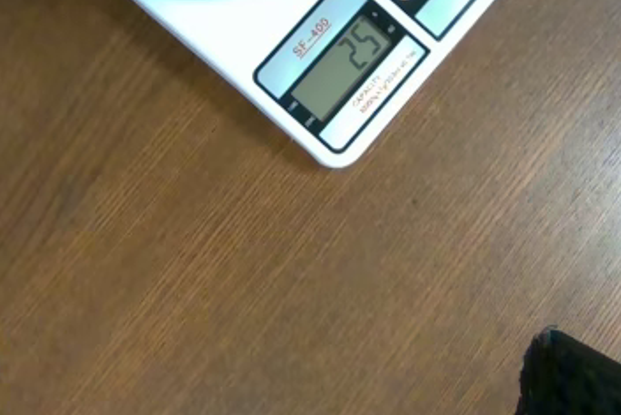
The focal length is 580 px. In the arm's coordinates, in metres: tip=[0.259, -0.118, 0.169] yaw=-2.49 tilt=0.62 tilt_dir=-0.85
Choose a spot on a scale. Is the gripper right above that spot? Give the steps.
Scale: pixel (325, 20)
Spot straight below the gripper: (283, 288)
Error right in the picture ~ 0.021 m
Error up in the picture ~ 0.126 m
Picture right, in the arm's axes = (cos(yaw), sin(yaw)) = (cos(-2.49), sin(-2.49)) = (-0.795, -0.606)
Picture up, in the arm's axes = (-sin(yaw), cos(yaw)) = (0.606, -0.795)
Move = error right * picture right + error up * picture up = 0.021 * (-0.795, -0.606) + 0.126 * (0.606, -0.795) = (0.060, -0.113) m
Target = tip + move = (0.259, -0.118) + (0.060, -0.113) = (0.319, -0.231) m
Distance to move = sqrt(0.060**2 + (-0.113)**2) = 0.128 m
Lined up (within 0.02 m)? 0.128 >= 0.02, so no
